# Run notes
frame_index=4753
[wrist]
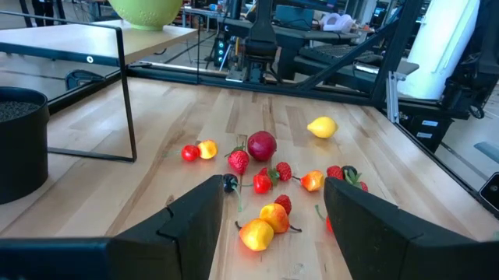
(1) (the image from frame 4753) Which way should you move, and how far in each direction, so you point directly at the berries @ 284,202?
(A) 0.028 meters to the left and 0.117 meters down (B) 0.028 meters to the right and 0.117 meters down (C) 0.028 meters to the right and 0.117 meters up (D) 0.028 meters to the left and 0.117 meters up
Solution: B
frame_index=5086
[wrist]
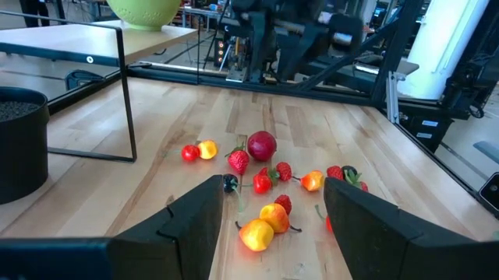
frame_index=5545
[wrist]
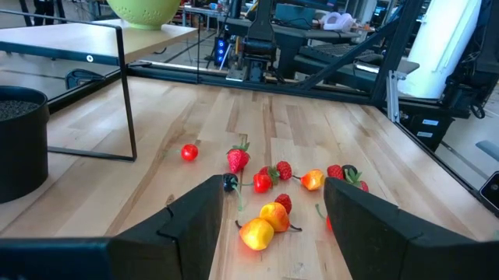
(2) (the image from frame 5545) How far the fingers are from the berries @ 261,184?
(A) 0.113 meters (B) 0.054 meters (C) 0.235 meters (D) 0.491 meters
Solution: C
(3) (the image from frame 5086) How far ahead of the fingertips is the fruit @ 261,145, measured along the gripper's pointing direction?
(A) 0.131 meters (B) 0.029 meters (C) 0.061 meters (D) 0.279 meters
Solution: D
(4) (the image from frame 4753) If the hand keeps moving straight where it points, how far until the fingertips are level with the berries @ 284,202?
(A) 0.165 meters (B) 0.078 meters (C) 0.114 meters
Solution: A
